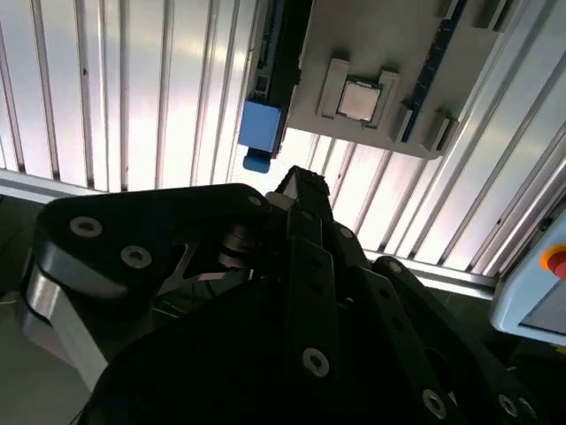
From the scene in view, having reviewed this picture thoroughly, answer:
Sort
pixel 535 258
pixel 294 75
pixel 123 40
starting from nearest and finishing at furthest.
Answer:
1. pixel 294 75
2. pixel 123 40
3. pixel 535 258

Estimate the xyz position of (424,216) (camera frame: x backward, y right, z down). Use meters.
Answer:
(-0.411, 0.168, 0.007)

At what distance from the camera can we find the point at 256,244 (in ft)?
0.37

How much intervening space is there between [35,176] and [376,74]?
394mm

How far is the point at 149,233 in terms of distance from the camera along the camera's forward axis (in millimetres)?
80

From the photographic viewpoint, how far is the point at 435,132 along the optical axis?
333 millimetres

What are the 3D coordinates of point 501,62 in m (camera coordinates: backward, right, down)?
(-0.320, 0.203, -0.137)

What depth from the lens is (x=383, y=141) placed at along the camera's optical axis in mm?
356

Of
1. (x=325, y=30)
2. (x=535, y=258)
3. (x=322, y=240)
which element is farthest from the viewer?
(x=535, y=258)

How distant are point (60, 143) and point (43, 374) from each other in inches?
57.86

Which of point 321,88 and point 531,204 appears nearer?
point 321,88

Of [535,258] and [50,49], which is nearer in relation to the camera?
[50,49]

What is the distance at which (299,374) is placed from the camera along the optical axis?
0.06m

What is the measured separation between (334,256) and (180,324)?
0.203 feet

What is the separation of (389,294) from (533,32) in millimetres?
339

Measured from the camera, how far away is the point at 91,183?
41.5 centimetres

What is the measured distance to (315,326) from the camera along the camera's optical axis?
2.84 inches

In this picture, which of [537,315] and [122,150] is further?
[537,315]

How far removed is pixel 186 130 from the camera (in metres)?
0.37

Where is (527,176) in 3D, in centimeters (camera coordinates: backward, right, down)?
(-37.8, 26.8, -3.7)

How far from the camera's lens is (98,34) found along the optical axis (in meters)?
0.33

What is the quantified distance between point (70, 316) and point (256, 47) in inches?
11.96

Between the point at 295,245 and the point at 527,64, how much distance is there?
1.141 feet
